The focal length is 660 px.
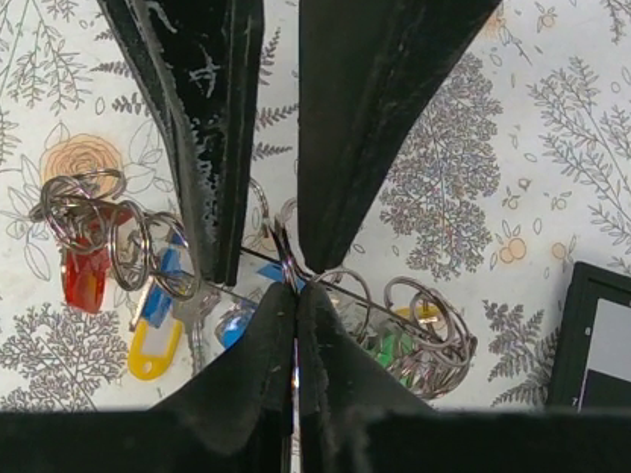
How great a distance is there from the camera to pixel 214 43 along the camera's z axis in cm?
9.0

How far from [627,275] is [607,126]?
0.086 metres

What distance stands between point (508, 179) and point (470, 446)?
1.130ft

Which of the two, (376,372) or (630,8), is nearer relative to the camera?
(376,372)

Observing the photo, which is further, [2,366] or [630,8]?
[630,8]

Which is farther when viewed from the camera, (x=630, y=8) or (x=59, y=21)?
(x=630, y=8)

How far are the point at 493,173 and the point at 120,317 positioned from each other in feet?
0.688

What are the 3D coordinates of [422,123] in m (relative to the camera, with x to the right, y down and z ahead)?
(0.058, -0.062, 0.359)

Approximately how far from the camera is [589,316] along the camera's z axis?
1.090ft

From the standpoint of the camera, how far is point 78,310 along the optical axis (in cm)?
31.0

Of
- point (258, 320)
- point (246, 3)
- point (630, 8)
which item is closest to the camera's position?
point (246, 3)

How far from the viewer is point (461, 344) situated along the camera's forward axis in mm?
337

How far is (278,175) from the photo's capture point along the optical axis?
34.0 cm

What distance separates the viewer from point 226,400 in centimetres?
8.2

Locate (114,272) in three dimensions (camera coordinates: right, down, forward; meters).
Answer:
(-0.097, 0.017, 0.314)

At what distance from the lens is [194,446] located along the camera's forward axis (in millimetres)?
39

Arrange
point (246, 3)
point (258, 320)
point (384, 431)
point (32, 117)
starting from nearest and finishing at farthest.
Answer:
point (384, 431)
point (246, 3)
point (258, 320)
point (32, 117)

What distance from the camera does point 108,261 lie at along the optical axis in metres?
0.314

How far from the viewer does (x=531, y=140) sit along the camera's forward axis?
36.8 cm

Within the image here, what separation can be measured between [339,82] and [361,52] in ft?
0.036

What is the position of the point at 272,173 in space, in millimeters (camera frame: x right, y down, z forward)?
(-23, -33, 339)

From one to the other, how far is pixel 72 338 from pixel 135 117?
0.114 m
